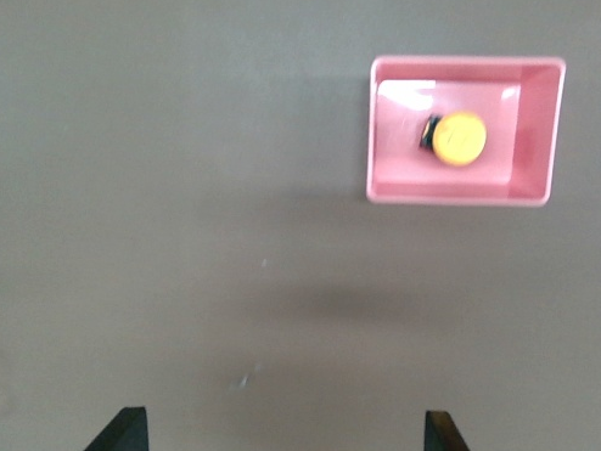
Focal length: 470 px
1. Check which of the spot at pixel column 301, row 163 and the yellow button near column 460, row 139 is farther from the camera.
The spot at pixel column 301, row 163
2. Measure the spot at pixel column 450, row 304 to the yellow button near column 460, row 139, straight line. Round it.
18 centimeters
3. Report the depth value at the spot at pixel column 567, row 237. Round it.
43 centimeters
